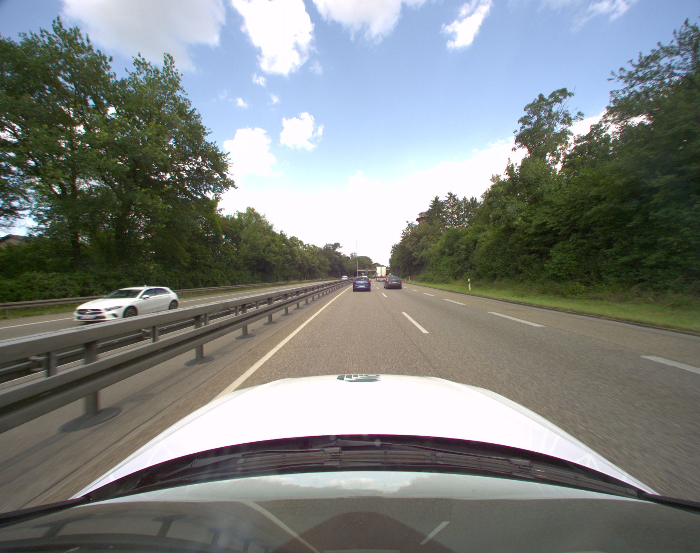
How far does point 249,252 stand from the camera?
42043mm

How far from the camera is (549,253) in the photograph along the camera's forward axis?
1565 cm

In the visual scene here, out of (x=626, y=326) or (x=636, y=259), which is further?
(x=636, y=259)

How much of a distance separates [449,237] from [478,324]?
3065cm

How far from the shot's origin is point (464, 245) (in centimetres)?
2994

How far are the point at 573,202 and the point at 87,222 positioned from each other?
3042 centimetres

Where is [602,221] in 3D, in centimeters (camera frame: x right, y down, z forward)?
(1116, -238, 1183)

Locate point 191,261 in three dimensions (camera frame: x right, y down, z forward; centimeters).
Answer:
(-1848, -148, 2967)

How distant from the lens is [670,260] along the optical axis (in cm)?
991

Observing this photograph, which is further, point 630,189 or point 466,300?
point 466,300

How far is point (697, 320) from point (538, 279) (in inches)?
407

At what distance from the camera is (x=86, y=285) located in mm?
19081

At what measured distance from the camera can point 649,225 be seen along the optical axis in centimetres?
1051

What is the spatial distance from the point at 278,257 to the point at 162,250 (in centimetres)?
2361

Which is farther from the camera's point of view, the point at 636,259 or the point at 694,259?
the point at 636,259

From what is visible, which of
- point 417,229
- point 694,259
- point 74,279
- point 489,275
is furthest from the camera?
point 417,229

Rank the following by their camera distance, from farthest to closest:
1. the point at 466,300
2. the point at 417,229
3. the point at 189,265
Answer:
the point at 417,229 → the point at 189,265 → the point at 466,300

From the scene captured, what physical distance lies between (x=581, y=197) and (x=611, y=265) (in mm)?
4058

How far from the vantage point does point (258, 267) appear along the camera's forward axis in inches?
1864

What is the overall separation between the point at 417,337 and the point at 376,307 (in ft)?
20.3

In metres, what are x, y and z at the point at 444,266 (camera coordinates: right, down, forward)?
(12.66, -1.26, 37.17)

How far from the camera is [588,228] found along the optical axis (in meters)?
13.7

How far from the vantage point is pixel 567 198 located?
14031mm
